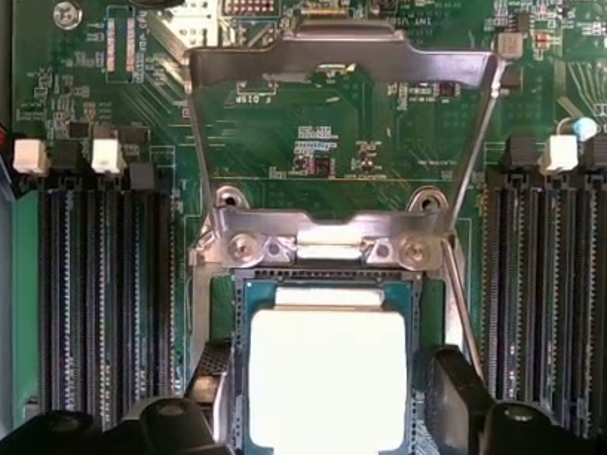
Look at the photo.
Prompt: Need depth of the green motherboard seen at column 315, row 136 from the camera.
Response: 162 mm.

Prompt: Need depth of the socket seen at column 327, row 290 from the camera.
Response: 160 mm.

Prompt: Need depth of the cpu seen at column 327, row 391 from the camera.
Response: 161 mm.

